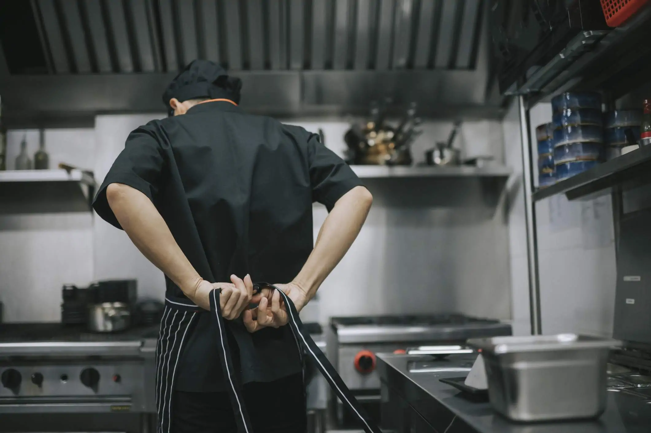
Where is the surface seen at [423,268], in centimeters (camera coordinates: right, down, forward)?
(43, 23, 251)

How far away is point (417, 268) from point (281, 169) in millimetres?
1416

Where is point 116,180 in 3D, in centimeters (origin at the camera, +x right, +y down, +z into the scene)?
(-37, -6, 101)

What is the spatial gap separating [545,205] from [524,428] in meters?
1.51

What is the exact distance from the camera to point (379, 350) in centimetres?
198

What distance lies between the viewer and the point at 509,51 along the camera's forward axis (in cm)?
145

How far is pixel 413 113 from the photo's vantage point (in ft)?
7.59

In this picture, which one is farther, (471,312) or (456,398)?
(471,312)

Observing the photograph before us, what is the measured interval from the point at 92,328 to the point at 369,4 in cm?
161

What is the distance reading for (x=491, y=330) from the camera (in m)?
2.00

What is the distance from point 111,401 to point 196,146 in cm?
107

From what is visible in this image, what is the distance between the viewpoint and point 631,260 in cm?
131

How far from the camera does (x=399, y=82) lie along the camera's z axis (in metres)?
2.37

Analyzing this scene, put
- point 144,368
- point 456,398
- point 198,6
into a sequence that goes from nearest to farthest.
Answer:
point 456,398 < point 144,368 < point 198,6

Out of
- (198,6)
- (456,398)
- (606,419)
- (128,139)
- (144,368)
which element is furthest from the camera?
(198,6)

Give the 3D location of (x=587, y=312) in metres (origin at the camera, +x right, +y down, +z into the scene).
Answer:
(0.78, 0.29, 1.69)

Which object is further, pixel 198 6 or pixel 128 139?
pixel 198 6

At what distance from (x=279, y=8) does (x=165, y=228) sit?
1.45m

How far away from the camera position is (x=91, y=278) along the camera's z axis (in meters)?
2.43

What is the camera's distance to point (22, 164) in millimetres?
2375

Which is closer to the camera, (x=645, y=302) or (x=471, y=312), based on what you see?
(x=645, y=302)

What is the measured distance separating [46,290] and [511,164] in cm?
207

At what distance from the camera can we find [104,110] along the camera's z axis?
2.43 meters
